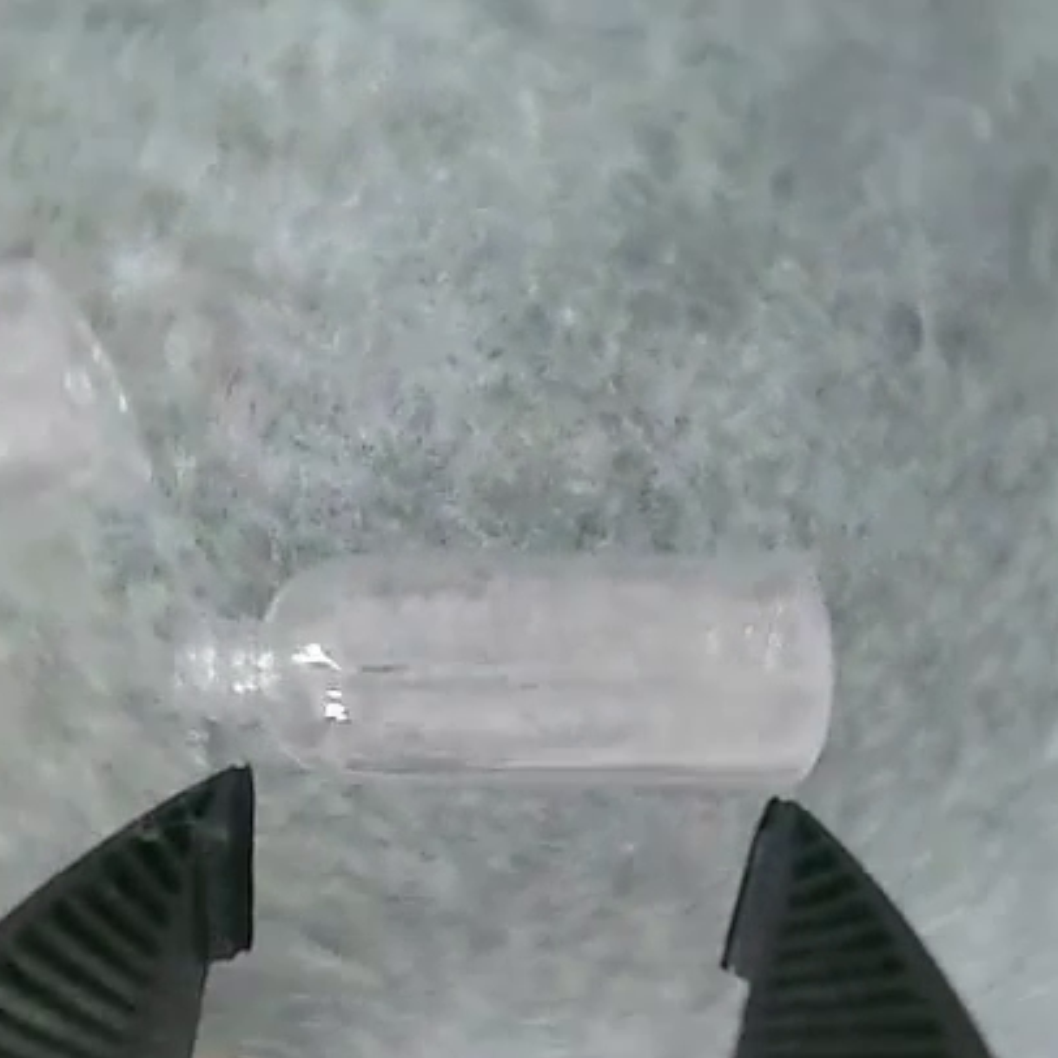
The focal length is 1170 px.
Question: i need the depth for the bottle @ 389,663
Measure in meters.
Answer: 0.24

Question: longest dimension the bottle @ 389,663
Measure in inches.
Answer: 5

